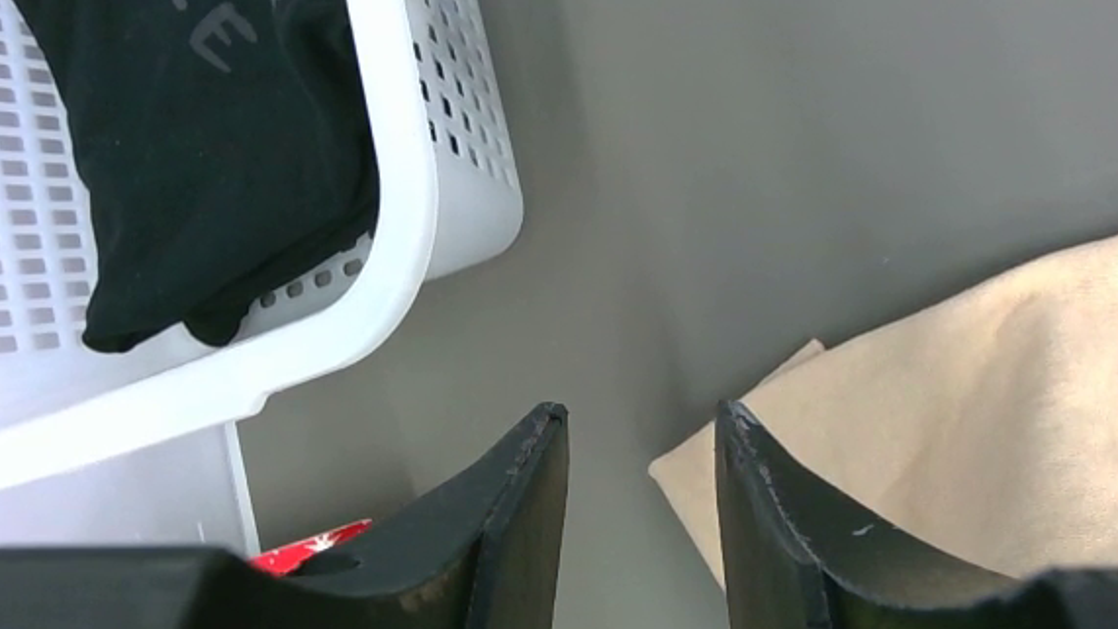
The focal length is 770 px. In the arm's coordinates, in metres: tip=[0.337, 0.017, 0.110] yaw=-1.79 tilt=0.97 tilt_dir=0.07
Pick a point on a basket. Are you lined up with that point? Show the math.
Basket: at (77, 408)
Spot straight below the gripper: (760, 397)
Error right in the picture ~ -0.157 m
Error up in the picture ~ 0.000 m
Picture right, in the arm's axes = (cos(yaw), sin(yaw)) = (cos(-1.79), sin(-1.79)) = (-0.217, -0.976)
Picture up, in the arm's axes = (-sin(yaw), cos(yaw)) = (0.976, -0.217)
Move = error right * picture right + error up * picture up = -0.157 * (-0.217, -0.976) + 0.000 * (0.976, -0.217) = (0.034, 0.153) m
New position = tip + move = (0.337, 0.017) + (0.034, 0.153) = (0.371, 0.170) m
Length of the move = sqrt(0.034**2 + 0.153**2) = 0.157 m
Lined up (within 0.02 m)? 0.157 >= 0.02, so no
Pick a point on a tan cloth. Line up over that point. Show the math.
Tan cloth: at (1050, 418)
Spot straight below the gripper: (760, 397)
Error right in the picture ~ 0.077 m
Error up in the picture ~ -0.003 m
Picture right, in the arm's axes = (cos(yaw), sin(yaw)) = (cos(-1.79), sin(-1.79)) = (-0.217, -0.976)
Picture up, in the arm's axes = (-sin(yaw), cos(yaw)) = (0.976, -0.217)
Move = error right * picture right + error up * picture up = 0.077 * (-0.217, -0.976) + (-0.003) * (0.976, -0.217) = (-0.020, -0.075) m
New position = tip + move = (0.337, 0.017) + (-0.020, -0.075) = (0.317, -0.058) m
Length of the move = sqrt((-0.020)**2 + (-0.075)**2) = 0.078 m
Lined up already (within 0.02 m)? 0.078 >= 0.02, so no
